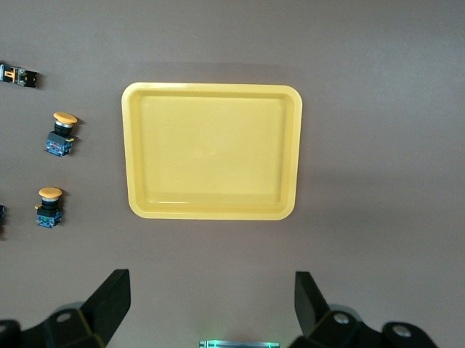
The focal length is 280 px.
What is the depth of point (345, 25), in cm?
51.3
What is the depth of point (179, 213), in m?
0.573
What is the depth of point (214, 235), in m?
0.611
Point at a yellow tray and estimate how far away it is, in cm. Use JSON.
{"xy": [131, 152], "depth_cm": 53.6}
